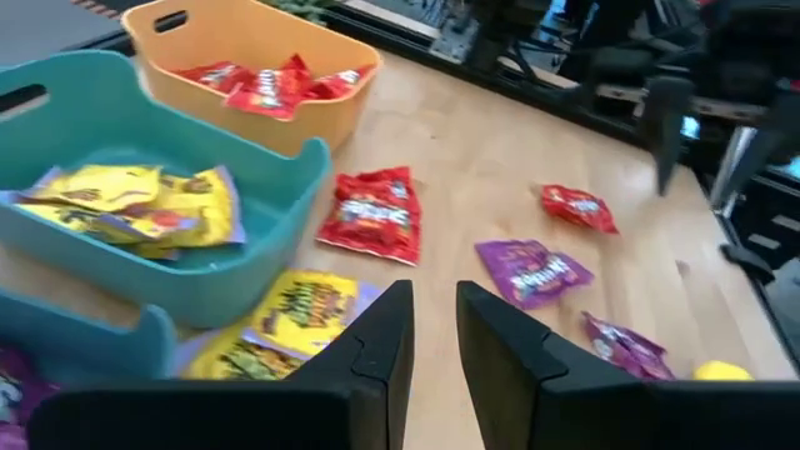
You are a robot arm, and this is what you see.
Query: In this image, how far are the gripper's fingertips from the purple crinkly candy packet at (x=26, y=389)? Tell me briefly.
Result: Close to 210 mm.
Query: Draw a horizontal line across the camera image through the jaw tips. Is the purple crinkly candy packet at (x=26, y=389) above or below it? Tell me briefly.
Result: The purple crinkly candy packet at (x=26, y=389) appears below the jaw tips in the camera image.
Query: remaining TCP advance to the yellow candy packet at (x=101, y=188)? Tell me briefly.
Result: Around 146 mm forward.
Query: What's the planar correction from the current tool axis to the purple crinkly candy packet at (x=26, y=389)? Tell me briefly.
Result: Go 187 mm left and 79 mm down.
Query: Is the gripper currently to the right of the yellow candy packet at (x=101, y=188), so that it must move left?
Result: yep
